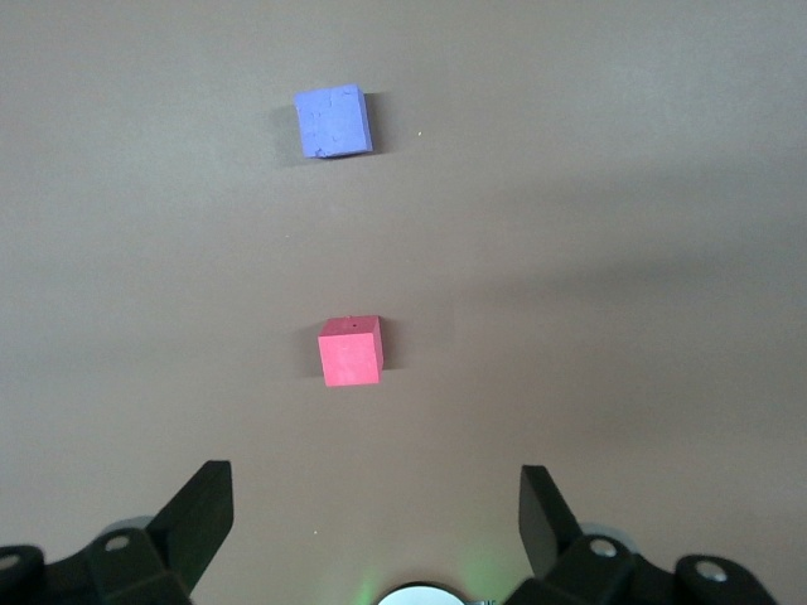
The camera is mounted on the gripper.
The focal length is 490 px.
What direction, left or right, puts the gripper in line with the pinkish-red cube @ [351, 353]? left
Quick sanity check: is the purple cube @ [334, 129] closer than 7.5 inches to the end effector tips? No
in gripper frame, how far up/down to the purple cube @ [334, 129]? Up by 8.0 inches
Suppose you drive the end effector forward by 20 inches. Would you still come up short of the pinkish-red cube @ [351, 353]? No
